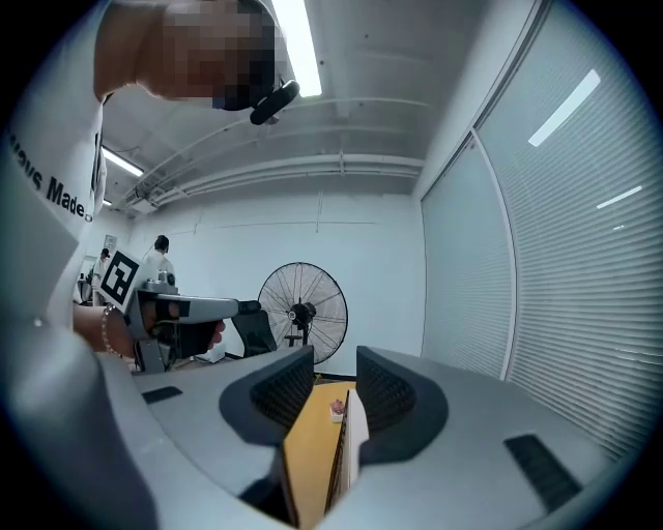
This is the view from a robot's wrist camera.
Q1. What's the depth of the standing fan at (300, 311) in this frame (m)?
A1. 1.16 m

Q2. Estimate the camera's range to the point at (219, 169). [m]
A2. 2.36 m

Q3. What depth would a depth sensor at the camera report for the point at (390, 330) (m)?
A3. 1.72 m

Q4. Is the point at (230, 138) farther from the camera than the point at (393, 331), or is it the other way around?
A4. the point at (230, 138)

